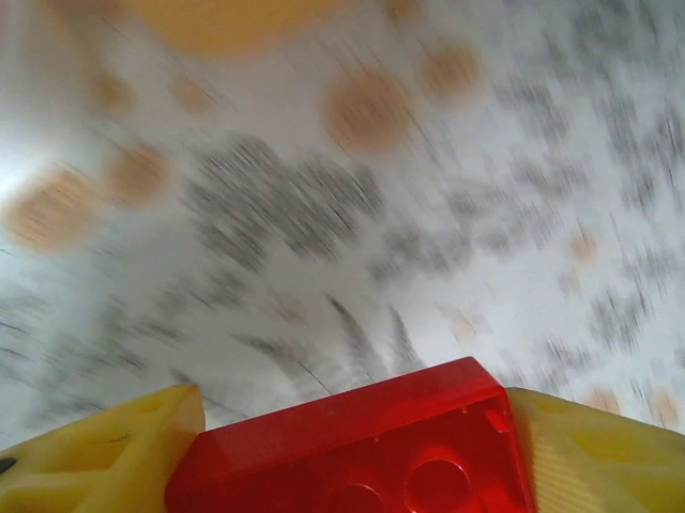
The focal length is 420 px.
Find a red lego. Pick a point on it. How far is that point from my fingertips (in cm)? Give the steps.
Where the fingertips would meet: pixel (354, 409), depth ≈ 9.4 cm
Red lego: pixel (420, 442), depth ≈ 7.8 cm
Forward = object depth − fingertip depth = 7.8 − 9.4 = -1.6 cm
Right of the fingertips ≈ 1.2 cm
Down from the fingertips ≈ 0.1 cm
Total distance = √(forward² + right² + down²) = √((-1.6)² + 1.2² + 0.1²) = 2.0 cm
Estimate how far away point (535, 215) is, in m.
0.181
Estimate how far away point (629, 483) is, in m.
0.057
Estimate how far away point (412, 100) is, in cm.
18.6
